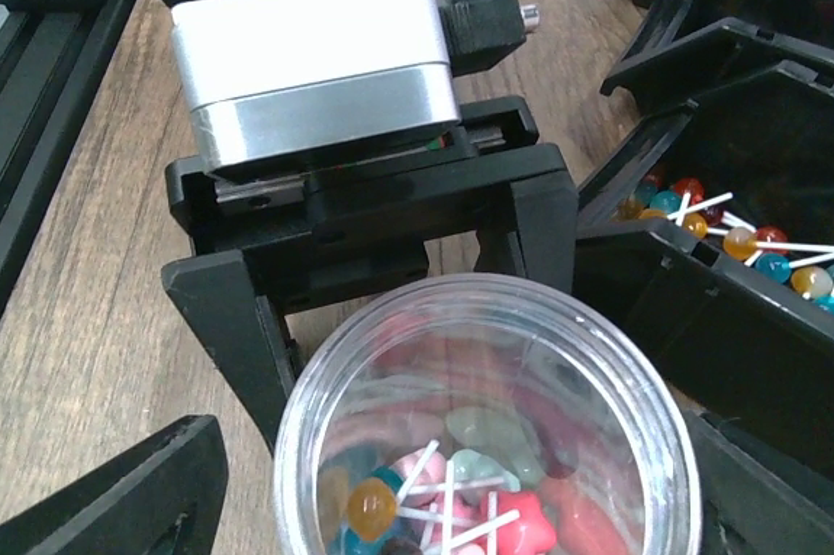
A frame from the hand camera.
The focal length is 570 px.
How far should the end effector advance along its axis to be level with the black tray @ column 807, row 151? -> 0.162 meters
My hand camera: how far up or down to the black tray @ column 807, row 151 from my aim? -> up: 0.007 meters
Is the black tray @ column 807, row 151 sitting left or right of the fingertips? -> right
